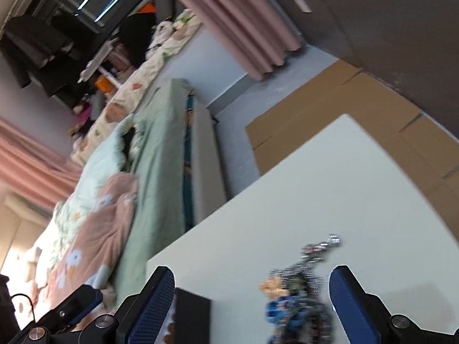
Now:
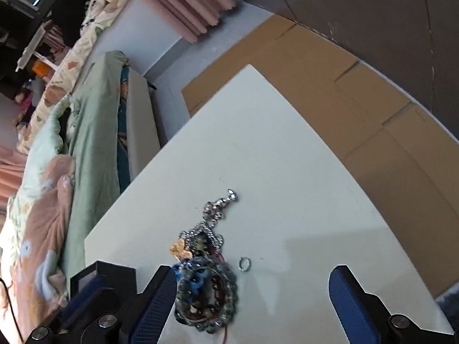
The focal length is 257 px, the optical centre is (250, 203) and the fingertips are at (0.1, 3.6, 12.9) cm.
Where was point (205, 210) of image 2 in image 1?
[304, 251]
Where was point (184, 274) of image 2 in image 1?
[287, 312]
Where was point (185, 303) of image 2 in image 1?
[282, 339]
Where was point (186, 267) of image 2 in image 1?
[288, 306]
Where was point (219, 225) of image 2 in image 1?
[319, 267]
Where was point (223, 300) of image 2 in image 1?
[318, 339]
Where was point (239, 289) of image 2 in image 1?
[334, 329]
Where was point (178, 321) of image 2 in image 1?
out of view
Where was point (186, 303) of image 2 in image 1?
[282, 339]
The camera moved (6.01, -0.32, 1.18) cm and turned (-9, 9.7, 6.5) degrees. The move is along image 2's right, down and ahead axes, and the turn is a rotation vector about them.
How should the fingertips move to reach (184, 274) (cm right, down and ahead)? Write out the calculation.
Match in image 1: (287, 312)
Lens distortion: too large to triangulate
Estimated depth ≈ 21.7 cm
Right of the camera ≈ -5.8 cm
Down from the camera ≈ 6.3 cm
From the fingertips = (right, down, depth) − fingertips = (-5.8, 6.3, 21.7) − (0.1, 3.6, 12.9) = (-5.9, 2.7, 8.8) cm
Is that point where the fingertips would close? no
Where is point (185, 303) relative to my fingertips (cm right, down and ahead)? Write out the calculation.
Match in image 1: (282, 339)
Lens distortion: too large to triangulate
Estimated depth ≈ 21.2 cm
Right of the camera ≈ -5.7 cm
Down from the camera ≈ 8.9 cm
From the fingertips = (right, down, depth) − fingertips = (-5.7, 8.9, 21.2) − (0.1, 3.6, 12.9) = (-5.8, 5.3, 8.3) cm
Is that point where the fingertips would close? no
